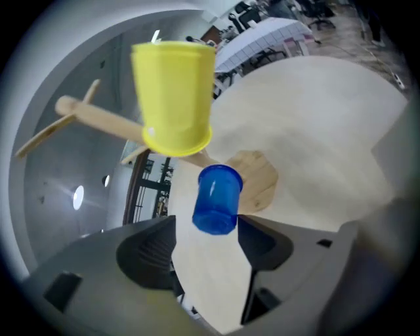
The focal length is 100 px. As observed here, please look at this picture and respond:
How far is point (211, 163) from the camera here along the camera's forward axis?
0.164m

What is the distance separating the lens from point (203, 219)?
0.094 m

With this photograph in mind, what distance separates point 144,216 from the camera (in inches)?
162.68

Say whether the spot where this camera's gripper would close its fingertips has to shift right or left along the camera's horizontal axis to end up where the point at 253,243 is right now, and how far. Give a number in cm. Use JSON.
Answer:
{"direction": "right", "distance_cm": 2.6}

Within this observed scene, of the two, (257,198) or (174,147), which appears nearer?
(174,147)

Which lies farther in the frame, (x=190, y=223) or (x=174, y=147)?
(x=190, y=223)

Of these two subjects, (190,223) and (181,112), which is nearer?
(181,112)

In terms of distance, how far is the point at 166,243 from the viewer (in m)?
0.068

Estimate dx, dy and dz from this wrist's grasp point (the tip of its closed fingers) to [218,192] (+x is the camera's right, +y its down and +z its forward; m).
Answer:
(0.002, -0.024, 0.003)

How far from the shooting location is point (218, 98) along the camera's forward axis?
479 millimetres

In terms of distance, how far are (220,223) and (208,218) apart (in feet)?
0.051

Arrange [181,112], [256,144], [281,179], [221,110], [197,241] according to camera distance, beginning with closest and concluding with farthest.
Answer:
1. [181,112]
2. [281,179]
3. [256,144]
4. [197,241]
5. [221,110]

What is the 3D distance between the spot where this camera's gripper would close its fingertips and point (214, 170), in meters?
0.056

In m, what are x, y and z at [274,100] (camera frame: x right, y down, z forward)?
(0.187, -0.195, 0.227)

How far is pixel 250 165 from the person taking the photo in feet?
0.759

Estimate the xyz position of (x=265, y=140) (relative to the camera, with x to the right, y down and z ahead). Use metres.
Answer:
(0.141, -0.069, 0.225)

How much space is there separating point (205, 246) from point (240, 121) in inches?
16.48

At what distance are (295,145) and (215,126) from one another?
313 mm

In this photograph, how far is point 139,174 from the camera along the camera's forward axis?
64.0cm

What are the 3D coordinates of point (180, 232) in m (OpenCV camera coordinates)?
(-0.124, 0.280, 0.372)

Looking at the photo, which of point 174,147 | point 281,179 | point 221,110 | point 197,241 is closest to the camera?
point 174,147

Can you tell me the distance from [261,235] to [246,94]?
0.436 metres

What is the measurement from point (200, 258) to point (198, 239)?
0.062 m

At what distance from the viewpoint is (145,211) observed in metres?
4.195

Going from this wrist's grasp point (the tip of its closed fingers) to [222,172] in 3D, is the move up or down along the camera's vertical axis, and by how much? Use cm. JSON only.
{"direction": "up", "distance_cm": 4.7}

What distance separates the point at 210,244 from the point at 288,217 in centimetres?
22.5

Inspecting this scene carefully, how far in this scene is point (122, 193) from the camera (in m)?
3.815
